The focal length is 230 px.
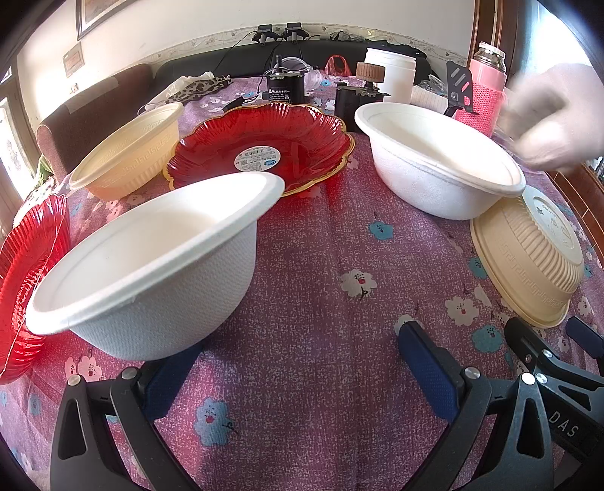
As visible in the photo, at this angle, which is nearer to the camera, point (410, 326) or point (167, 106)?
point (410, 326)

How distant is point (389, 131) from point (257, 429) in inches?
10.27

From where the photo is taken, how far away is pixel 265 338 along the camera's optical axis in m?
0.106

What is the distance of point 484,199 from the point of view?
0.114m

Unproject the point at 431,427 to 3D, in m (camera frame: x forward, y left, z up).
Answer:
(0.074, -0.062, -0.083)

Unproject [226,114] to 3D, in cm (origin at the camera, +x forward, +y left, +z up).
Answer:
(20.6, 8.0, 15.0)

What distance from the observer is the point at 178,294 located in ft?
0.180

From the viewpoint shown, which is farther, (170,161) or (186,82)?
(186,82)

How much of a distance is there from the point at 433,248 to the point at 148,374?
17.1 centimetres

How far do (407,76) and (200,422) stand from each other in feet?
1.438

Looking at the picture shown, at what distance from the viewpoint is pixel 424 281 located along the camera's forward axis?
0.124m

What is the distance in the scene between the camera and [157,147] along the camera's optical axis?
5.97 inches

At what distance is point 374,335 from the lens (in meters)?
0.106

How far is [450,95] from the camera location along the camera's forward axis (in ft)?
0.734

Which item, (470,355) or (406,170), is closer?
(470,355)

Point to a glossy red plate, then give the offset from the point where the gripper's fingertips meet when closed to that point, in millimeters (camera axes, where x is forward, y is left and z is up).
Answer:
[261, 147], offset (79, 39, 140)

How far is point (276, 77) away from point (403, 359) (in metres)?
0.355

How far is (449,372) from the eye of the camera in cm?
6.4
